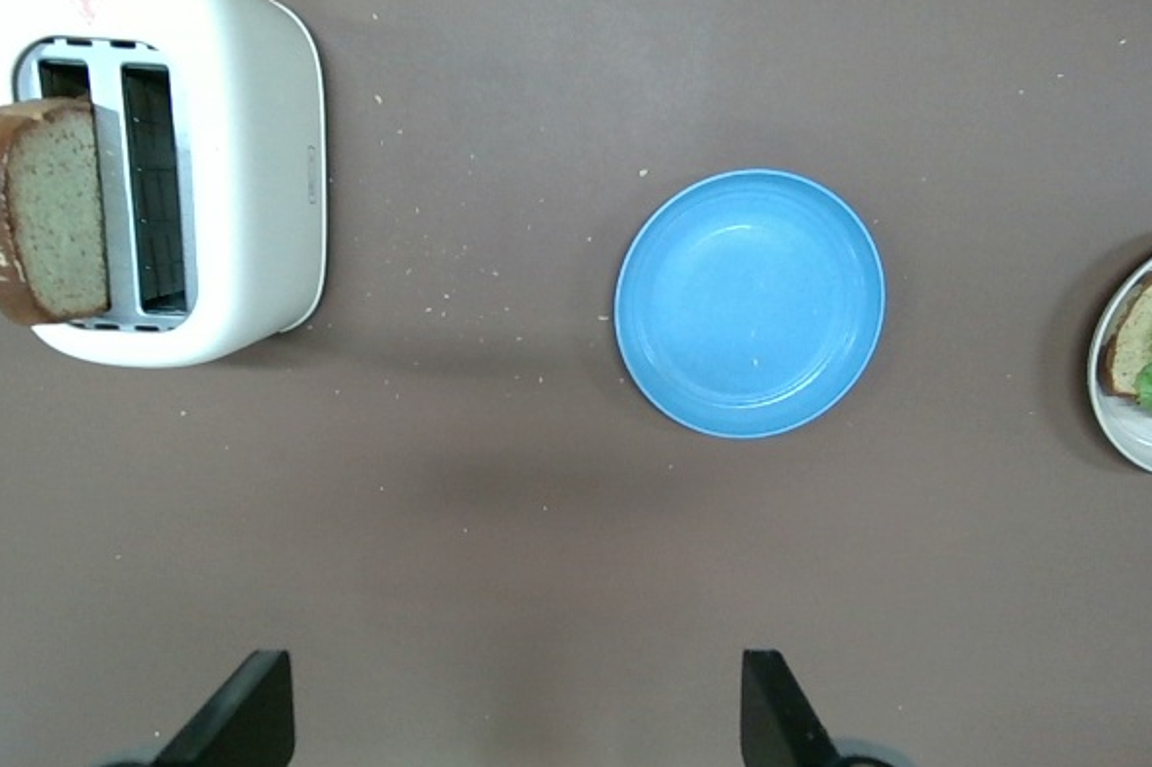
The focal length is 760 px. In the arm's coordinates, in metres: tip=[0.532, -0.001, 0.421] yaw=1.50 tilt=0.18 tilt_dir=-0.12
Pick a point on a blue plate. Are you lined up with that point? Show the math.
Blue plate: at (750, 283)
Spot straight below the gripper: (558, 309)
Gap right in the picture: about 0.143 m
Gap up in the picture: about 0.017 m
Picture right, in the arm's axes = (cos(yaw), sin(yaw)) = (cos(1.50), sin(1.50)) = (0.071, 0.997)
Picture up, in the arm's axes = (-sin(yaw), cos(yaw)) = (-0.997, 0.071)
Move = gap right * picture right + gap up * picture up = 0.143 * (0.071, 0.997) + 0.017 * (-0.997, 0.071) = (-0.007, 0.144) m
Goal = tip + move = (0.532, -0.001) + (-0.007, 0.144) = (0.525, 0.143) m
Distance to move = sqrt((-0.007)^2 + 0.144^2) = 0.144 m
Lined up (within 0.02 m)? 0.144 >= 0.02, so no
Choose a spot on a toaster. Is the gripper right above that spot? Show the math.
Toaster: at (197, 71)
Spot straight below the gripper: (558, 309)
Gap right in the picture: about -0.178 m
Gap up in the picture: about 0.156 m
Picture right, in the arm's axes = (cos(yaw), sin(yaw)) = (cos(1.50), sin(1.50)) = (0.071, 0.997)
Picture up, in the arm's axes = (-sin(yaw), cos(yaw)) = (-0.997, 0.071)
Move = gap right * picture right + gap up * picture up = -0.178 * (0.071, 0.997) + 0.156 * (-0.997, 0.071) = (-0.168, -0.166) m
Goal = tip + move = (0.532, -0.001) + (-0.168, -0.166) = (0.364, -0.167) m
Distance to move = sqrt((-0.168)^2 + (-0.166)^2) = 0.236 m
Lined up (within 0.02 m)? 0.236 >= 0.02, so no
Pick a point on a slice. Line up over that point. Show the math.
Slice: at (32, 195)
Spot straight below the gripper: (558, 309)
Gap right in the picture: about -0.236 m
Gap up in the picture: about 0.098 m
Picture right, in the arm's axes = (cos(yaw), sin(yaw)) = (cos(1.50), sin(1.50)) = (0.071, 0.997)
Picture up, in the arm's axes = (-sin(yaw), cos(yaw)) = (-0.997, 0.071)
Move = gap right * picture right + gap up * picture up = -0.236 * (0.071, 0.997) + 0.098 * (-0.997, 0.071) = (-0.114, -0.228) m
Goal = tip + move = (0.532, -0.001) + (-0.114, -0.228) = (0.418, -0.229) m
Distance to move = sqrt((-0.114)^2 + (-0.228)^2) = 0.255 m
Lined up already (within 0.02 m)? 0.255 >= 0.02, so no
